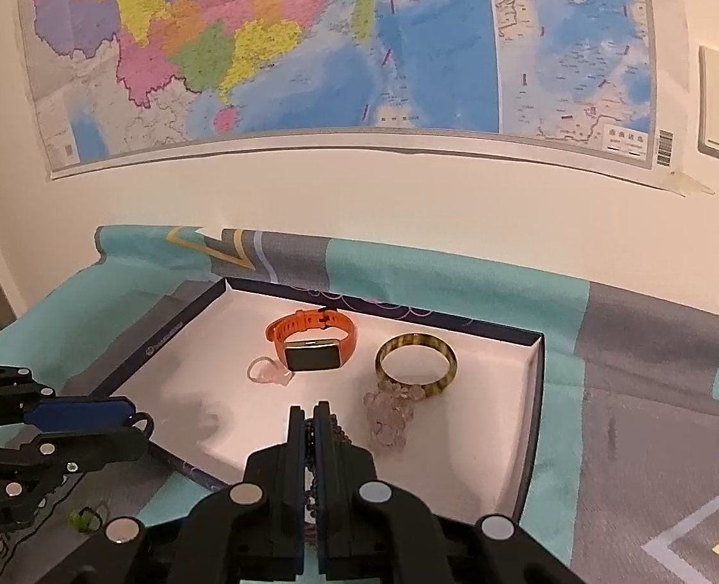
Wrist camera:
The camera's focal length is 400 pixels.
(1) What depth would a depth sensor at the camera report for the point at (616, 200)? Answer in a sentence.
Solution: The depth of the point at (616, 200) is 272mm.
(2) How far away from the viewer does the point at (333, 510) sit? Answer in a sentence.
Solution: Relative to the camera, the point at (333, 510) sits at a depth of 72mm.
(3) depth of the point at (15, 287)
Answer in a sentence.
Solution: The point at (15, 287) lies at roughly 1028mm from the camera.
(4) How far back from the lens is the point at (327, 483)? Answer in a sentence.
Solution: From the lens, the point at (327, 483) is about 80mm away.
